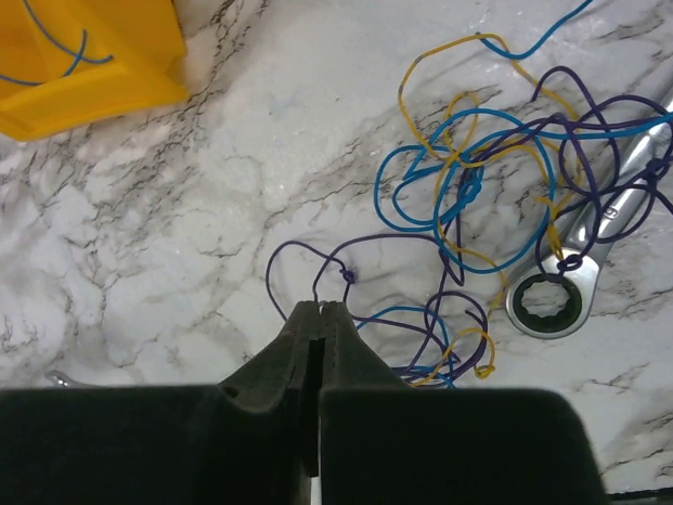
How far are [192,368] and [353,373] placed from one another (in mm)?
232

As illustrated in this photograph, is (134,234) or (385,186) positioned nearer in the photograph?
(385,186)

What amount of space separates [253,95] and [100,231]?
145 mm

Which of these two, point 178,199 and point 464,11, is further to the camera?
point 178,199

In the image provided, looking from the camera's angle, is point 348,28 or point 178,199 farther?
point 178,199

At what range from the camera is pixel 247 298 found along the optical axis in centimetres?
25.6

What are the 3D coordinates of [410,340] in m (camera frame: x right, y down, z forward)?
(0.039, 0.047, 0.227)

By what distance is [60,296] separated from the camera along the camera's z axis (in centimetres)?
31.2

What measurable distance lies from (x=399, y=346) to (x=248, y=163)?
129 millimetres

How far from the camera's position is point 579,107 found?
17.5 centimetres

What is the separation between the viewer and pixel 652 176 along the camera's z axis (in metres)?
0.169

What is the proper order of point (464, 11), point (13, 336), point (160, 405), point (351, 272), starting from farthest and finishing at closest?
point (13, 336), point (351, 272), point (464, 11), point (160, 405)

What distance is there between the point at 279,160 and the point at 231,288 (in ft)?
0.276

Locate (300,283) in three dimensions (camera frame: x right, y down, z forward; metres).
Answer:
(-0.020, 0.017, 0.241)

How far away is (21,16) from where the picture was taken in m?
0.244

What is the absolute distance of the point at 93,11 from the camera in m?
0.163

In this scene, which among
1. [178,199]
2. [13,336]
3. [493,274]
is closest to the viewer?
[493,274]

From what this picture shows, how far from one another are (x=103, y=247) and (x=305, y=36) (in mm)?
191

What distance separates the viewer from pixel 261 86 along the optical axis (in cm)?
22.0

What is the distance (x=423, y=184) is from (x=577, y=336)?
102 mm

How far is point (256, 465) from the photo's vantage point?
5.1 centimetres

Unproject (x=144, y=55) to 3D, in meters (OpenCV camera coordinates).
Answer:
(-0.085, -0.087, 0.188)

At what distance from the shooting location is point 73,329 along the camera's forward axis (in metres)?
0.316
